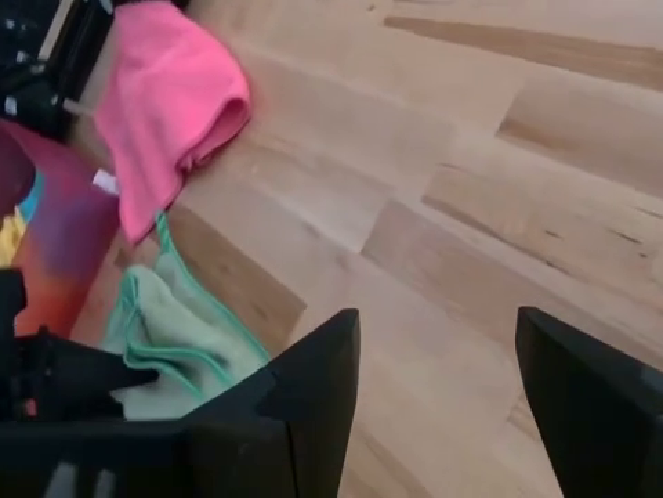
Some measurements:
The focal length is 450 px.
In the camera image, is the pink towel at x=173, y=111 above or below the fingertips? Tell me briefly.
In the camera image, the pink towel at x=173, y=111 is above the fingertips.
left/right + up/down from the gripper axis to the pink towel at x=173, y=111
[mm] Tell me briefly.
Go 191 millimetres left and 35 millimetres up.
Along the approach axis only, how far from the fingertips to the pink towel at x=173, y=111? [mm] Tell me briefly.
275 millimetres from the fingertips.
